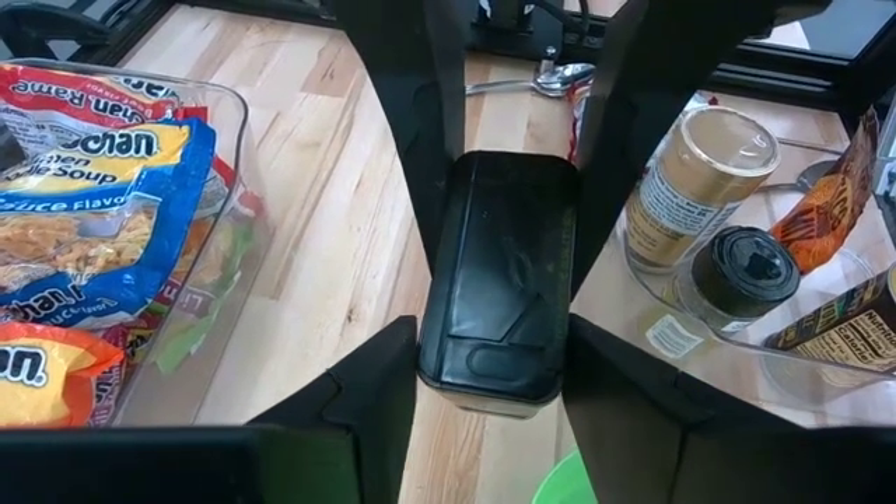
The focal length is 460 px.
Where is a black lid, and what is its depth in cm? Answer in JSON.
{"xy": [499, 273], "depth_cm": 9.9}
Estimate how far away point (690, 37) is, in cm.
7.9
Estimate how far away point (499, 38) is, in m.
0.461
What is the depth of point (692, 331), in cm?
25.3
